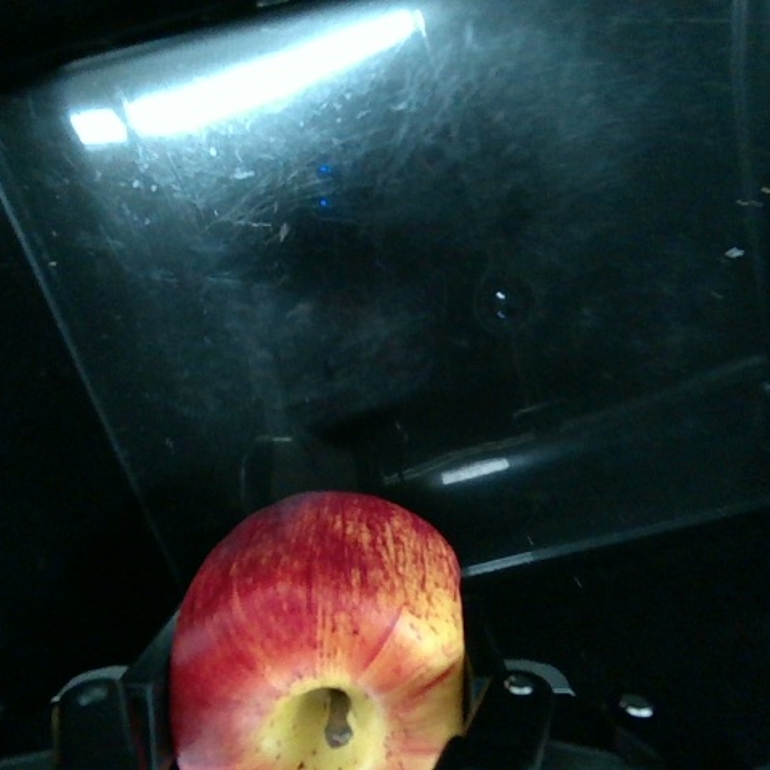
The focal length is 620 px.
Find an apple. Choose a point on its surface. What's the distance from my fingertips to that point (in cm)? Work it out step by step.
Where the fingertips would meet: at (330, 626), depth ≈ 16.4 cm
Apple: at (320, 634), depth ≈ 11.5 cm
Ahead = object depth - fingertip depth = 11.5 - 16.4 = -4.9 cm
Right of the fingertips ≈ 0.1 cm
Down from the fingertips ≈ -1.7 cm
Distance = √(ahead² + right² + down²) = √((-4.9)² + 0.1² + (-1.7)²) = 5.2 cm
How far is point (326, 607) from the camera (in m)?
0.117
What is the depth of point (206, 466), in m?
0.233
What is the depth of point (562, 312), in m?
0.215
